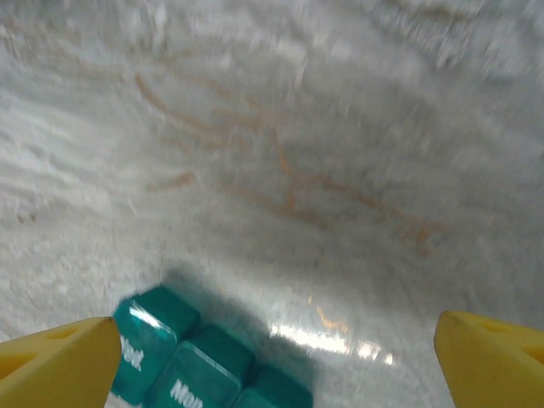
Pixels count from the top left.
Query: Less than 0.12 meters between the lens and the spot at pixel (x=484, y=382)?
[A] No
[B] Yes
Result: [B]
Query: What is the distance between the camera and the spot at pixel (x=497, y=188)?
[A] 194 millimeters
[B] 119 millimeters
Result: [B]
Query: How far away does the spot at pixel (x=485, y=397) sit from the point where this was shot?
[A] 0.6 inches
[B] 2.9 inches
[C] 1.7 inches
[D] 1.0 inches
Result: [B]
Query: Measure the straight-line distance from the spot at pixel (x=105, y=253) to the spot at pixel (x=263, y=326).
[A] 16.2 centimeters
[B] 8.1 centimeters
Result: [B]
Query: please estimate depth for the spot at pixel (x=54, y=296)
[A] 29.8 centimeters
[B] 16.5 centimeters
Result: [B]
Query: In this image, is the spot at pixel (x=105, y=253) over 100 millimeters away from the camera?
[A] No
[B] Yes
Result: [B]
